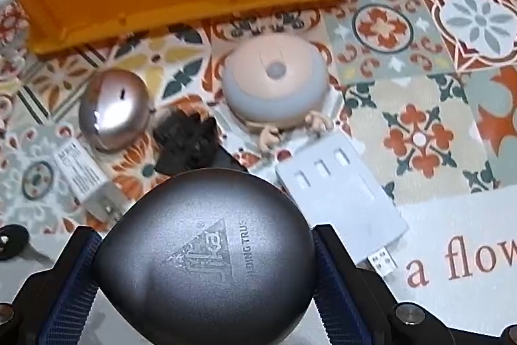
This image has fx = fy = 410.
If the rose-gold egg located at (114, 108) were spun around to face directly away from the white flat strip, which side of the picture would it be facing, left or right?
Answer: left
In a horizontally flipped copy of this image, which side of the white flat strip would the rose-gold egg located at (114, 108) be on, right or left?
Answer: right
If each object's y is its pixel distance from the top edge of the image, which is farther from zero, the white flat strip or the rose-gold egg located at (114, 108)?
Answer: the white flat strip
